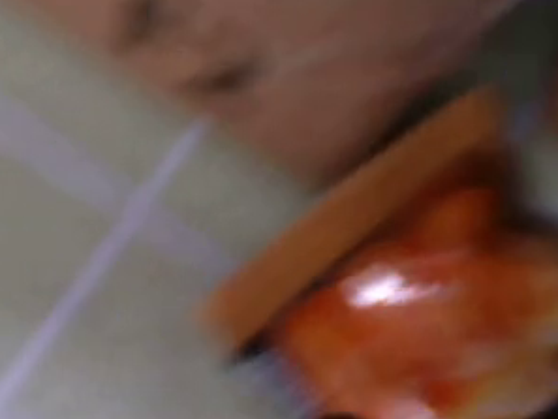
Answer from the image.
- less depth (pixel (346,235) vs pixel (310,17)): Pixel (310,17).
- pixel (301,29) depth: 0.166 m.
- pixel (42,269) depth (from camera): 0.191 m.
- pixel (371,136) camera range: 0.187 m.
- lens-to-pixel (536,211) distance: 0.207 m.
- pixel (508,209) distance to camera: 0.196 m.
